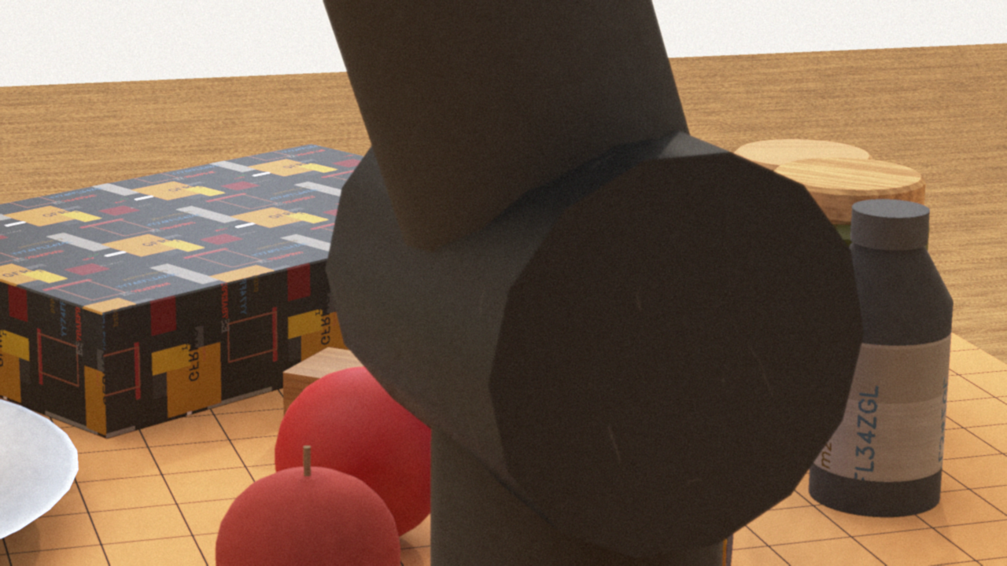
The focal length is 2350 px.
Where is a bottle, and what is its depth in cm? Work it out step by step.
Position in the image: (892, 373)
Edges: (872, 517), (896, 200)
Apparent size = √((896 - 872)² + (517 - 200)²) = 318 px
Physical size ≈ 12.5 cm
Distance = focal length × physical size / apparent size = 2350 × 12.5 / 318 = 92.4 cm
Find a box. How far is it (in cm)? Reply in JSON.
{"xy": [168, 288], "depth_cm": 102.0}
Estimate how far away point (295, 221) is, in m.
1.139
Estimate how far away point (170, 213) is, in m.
1.151
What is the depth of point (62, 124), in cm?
510.1
